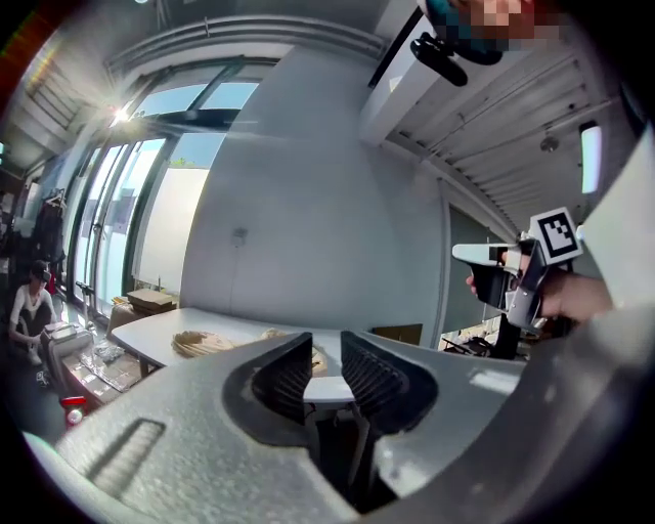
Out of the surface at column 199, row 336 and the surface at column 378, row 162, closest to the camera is the surface at column 199, row 336.
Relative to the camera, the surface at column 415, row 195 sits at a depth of 4.6ft.
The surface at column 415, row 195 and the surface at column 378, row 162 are 1.7ft apart.
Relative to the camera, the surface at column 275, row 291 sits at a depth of 3.3ft.
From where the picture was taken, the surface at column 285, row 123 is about 3.5ft away.
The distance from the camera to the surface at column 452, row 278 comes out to 4.8ft.
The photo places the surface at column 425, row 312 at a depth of 4.4ft.
